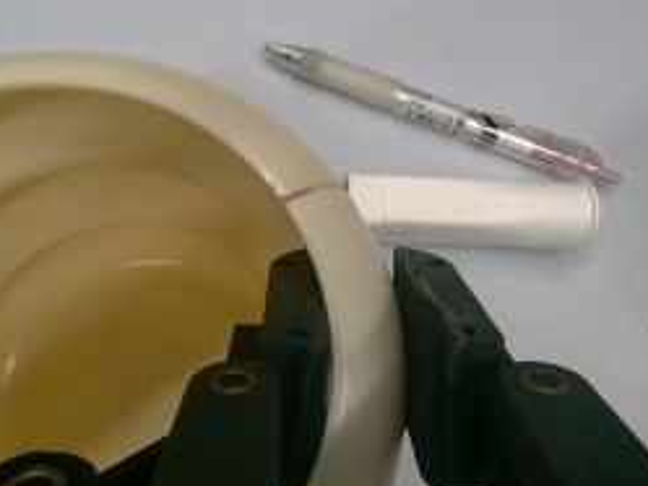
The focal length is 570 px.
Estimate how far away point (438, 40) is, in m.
0.235
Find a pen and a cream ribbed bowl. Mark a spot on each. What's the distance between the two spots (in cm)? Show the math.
Pen: at (443, 113), depth: about 22.0 cm
Cream ribbed bowl: at (29, 320), depth: about 16.7 cm
Offset in the image plane: about 15.5 cm
Depth offset = 22.0 - 16.7 = 5.3 cm
Distance = sqrt(offset in the image plane^2 + depth offset^2) = sqrt(15.5^2 + 5.3^2) = 16.4 cm
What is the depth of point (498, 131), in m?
0.222
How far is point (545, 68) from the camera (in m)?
0.240
